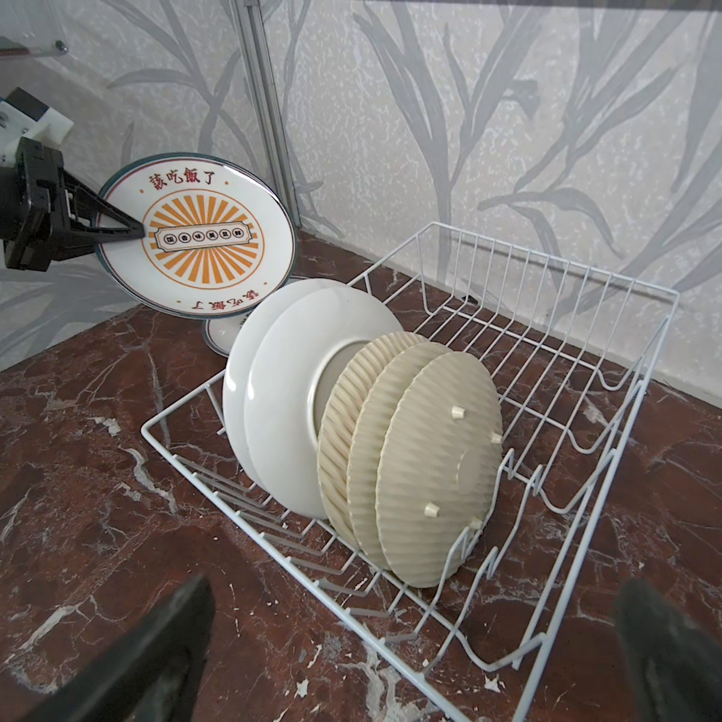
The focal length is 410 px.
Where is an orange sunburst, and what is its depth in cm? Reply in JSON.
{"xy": [195, 235], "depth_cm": 46.9}
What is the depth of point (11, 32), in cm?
44.6
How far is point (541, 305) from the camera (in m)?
0.63
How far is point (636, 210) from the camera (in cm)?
48.5
